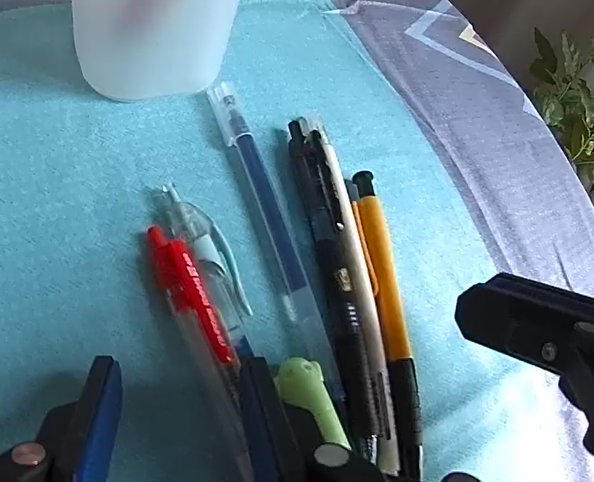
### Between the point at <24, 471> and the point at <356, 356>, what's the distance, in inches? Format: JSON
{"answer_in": 4.3}

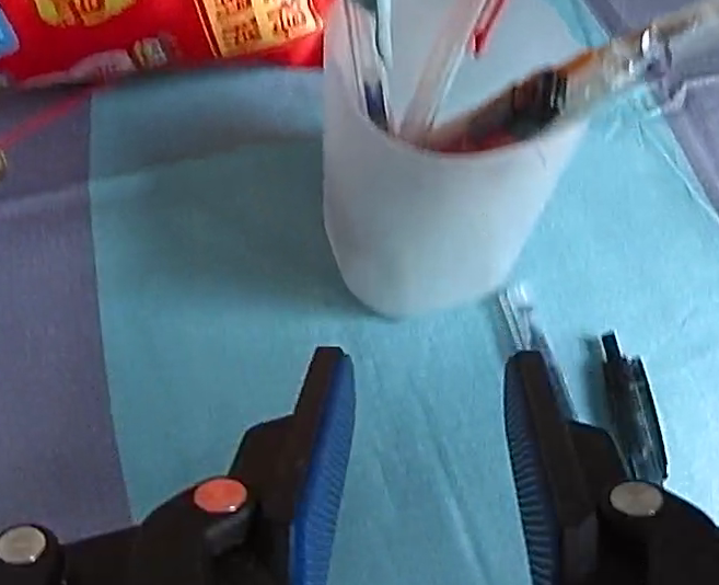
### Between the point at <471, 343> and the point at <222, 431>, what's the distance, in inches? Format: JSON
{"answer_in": 3.5}

